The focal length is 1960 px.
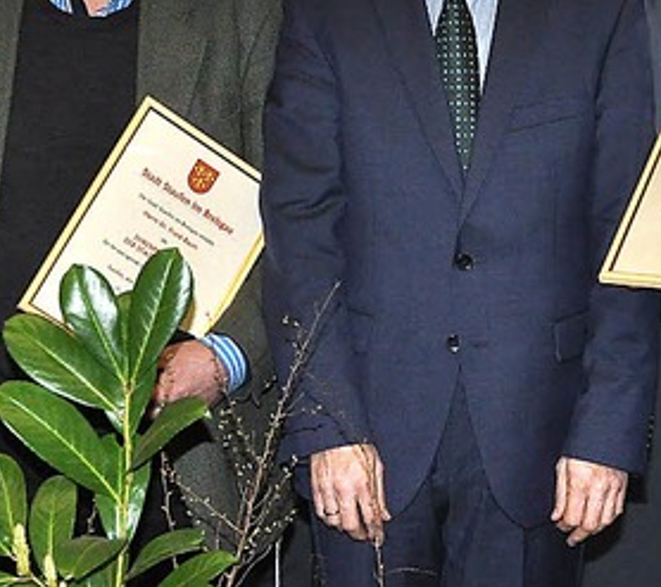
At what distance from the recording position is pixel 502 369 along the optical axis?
3.13 meters

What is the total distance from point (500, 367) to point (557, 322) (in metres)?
0.12

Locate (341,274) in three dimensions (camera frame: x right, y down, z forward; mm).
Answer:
(17, -30, 3138)

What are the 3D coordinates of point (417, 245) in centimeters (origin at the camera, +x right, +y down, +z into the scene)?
(14, -8, 312)

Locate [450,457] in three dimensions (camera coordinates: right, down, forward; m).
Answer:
(0.19, 0.27, 3.16)

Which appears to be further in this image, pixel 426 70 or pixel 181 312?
pixel 426 70

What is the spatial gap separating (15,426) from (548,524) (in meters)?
1.85

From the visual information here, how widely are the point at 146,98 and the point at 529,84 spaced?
62 cm

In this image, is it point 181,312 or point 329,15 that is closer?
point 181,312

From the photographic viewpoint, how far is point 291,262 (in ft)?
10.2

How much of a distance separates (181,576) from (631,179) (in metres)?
1.81

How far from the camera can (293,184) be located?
3124 millimetres

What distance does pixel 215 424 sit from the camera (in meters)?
3.00

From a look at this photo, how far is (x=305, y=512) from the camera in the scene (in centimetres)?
437

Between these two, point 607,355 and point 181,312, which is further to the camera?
point 607,355

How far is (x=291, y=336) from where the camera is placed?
3.11 m

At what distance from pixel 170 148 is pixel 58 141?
238 millimetres

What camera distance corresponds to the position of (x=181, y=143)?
3.17 meters

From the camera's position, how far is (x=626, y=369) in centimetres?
313

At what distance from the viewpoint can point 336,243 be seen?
3135 millimetres

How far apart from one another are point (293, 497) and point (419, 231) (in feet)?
2.48
